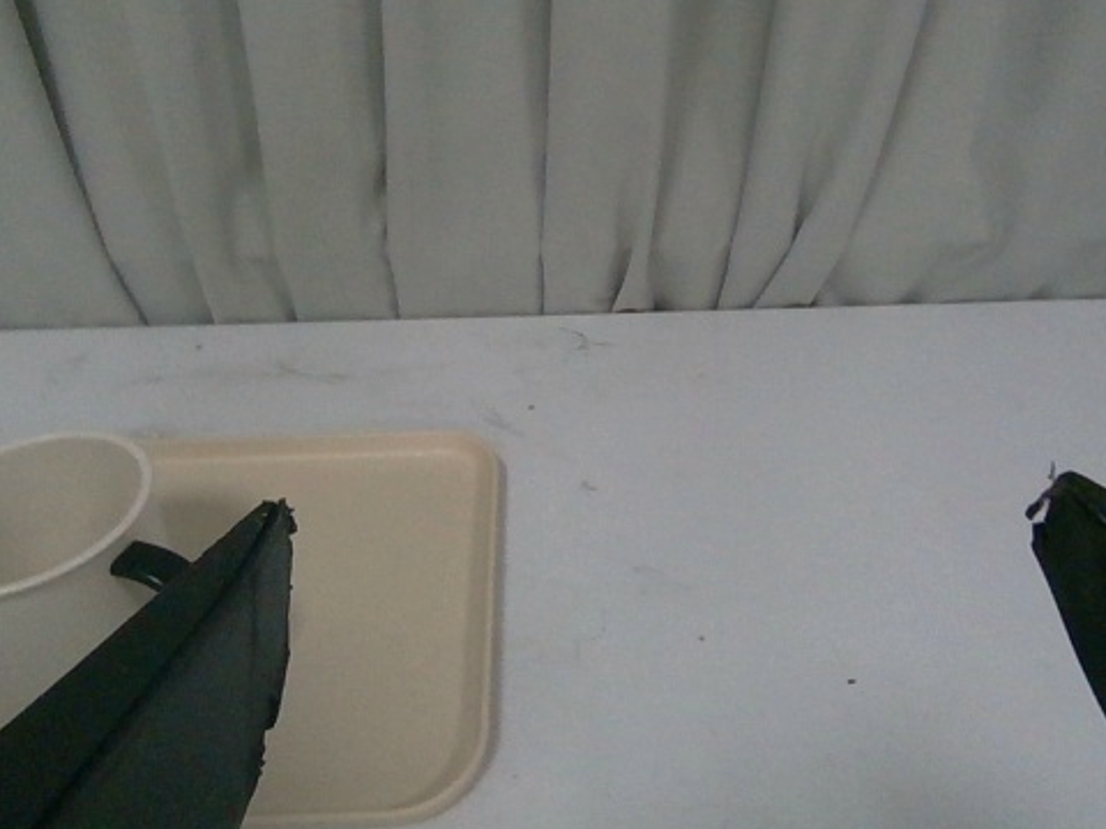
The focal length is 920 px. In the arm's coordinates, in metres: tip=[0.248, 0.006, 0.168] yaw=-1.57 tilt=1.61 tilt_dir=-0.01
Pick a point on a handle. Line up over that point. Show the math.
Handle: pixel (146, 565)
Spot straight below the gripper: below the image
Offset right in the image: about -0.163 m
Offset up in the image: about 0.176 m
Image right, in the arm's axes = (cos(yaw), sin(yaw)) = (cos(-1.57), sin(-1.57)) = (0.001, -1.000)
Image up, in the arm's axes = (-sin(yaw), cos(yaw)) = (1.000, 0.001)
Move = offset right * image right + offset up * image up = -0.163 * (0.001, -1.000) + 0.176 * (1.000, 0.001) = (0.176, 0.163) m
Goal = tip + move = (0.248, 0.006) + (0.176, 0.163) = (0.424, 0.169) m
Distance to move = sqrt(0.176^2 + 0.163^2) = 0.240 m
Already lined up (within 0.02 m)? 0.240 >= 0.02, so no
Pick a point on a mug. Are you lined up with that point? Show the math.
Mug: pixel (28, 549)
Spot straight below the gripper: below the image
Offset right in the image: about -0.241 m
Offset up in the image: about 0.221 m
Image right, in the arm's axes = (cos(yaw), sin(yaw)) = (cos(-1.57), sin(-1.57)) = (0.001, -1.000)
Image up, in the arm's axes = (-sin(yaw), cos(yaw)) = (1.000, 0.001)
Move = offset right * image right + offset up * image up = -0.241 * (0.001, -1.000) + 0.221 * (1.000, 0.001) = (0.221, 0.241) m
Goal = tip + move = (0.248, 0.006) + (0.221, 0.241) = (0.469, 0.247) m
Distance to move = sqrt(0.221^2 + 0.241^2) = 0.327 m
Lined up (within 0.02 m)? 0.327 >= 0.02, so no
